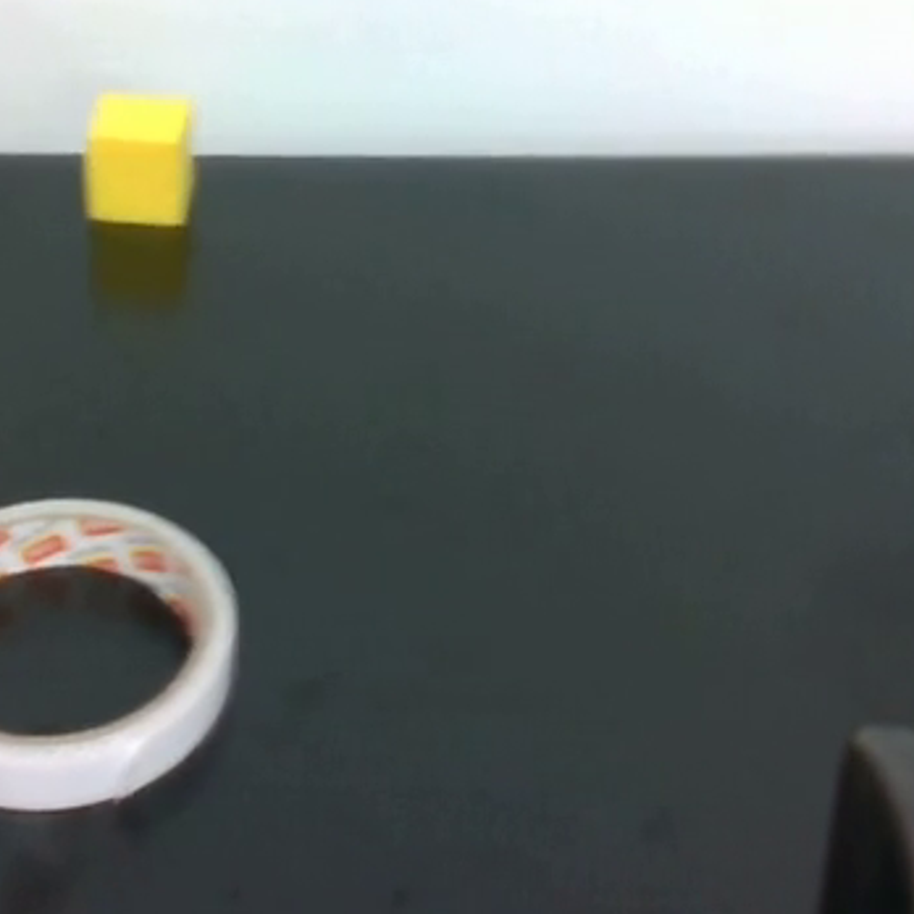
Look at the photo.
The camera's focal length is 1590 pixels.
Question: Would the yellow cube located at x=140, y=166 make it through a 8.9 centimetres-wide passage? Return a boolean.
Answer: True

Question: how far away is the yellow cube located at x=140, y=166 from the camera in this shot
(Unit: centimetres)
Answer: 59.9

